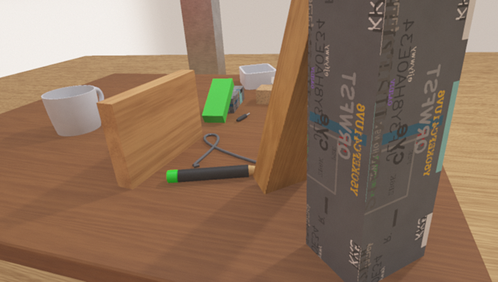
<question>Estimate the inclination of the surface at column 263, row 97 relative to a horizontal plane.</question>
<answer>Approx. 90°.</answer>
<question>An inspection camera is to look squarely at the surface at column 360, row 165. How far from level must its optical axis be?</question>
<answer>Approx. 0°.</answer>
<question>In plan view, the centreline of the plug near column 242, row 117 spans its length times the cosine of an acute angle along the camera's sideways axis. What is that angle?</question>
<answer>Approx. 57°.</answer>
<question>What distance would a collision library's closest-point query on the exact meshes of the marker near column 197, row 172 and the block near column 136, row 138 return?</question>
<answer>Approx. 1.3 inches.</answer>
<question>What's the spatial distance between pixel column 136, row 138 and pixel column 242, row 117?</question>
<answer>Approx. 10.0 inches.</answer>
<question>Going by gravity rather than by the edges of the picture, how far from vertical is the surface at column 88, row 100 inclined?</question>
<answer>Approx. 2°.</answer>
